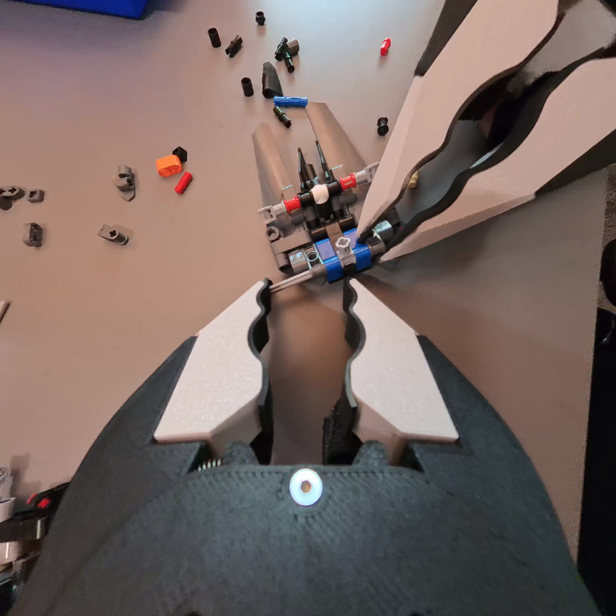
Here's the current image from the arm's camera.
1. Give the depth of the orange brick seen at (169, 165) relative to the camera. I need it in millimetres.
167mm
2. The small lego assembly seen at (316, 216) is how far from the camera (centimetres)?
14.2cm
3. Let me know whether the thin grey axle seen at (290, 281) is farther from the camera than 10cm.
yes
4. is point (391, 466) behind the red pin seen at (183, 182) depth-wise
no
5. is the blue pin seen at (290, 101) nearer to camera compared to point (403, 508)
no
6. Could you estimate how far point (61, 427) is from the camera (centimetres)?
14.1cm
